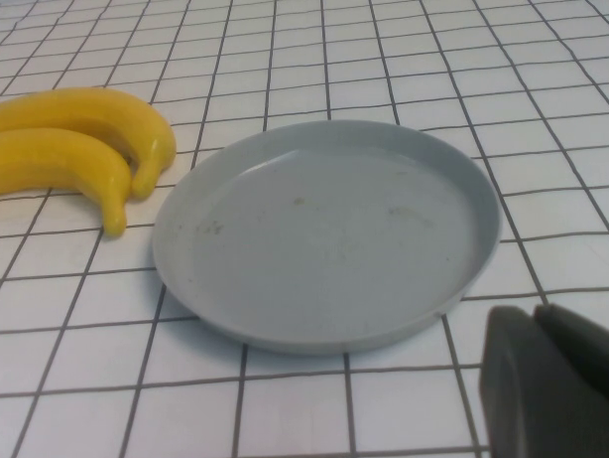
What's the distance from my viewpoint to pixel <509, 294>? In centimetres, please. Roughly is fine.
30 centimetres
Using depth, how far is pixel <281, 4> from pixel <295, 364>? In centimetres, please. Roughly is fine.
46 centimetres
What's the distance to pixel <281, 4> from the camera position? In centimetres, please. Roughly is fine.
64 centimetres
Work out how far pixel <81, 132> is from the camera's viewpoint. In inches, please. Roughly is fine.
17 inches
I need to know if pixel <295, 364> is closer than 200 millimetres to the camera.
No
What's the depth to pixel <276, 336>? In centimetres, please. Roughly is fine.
30 centimetres
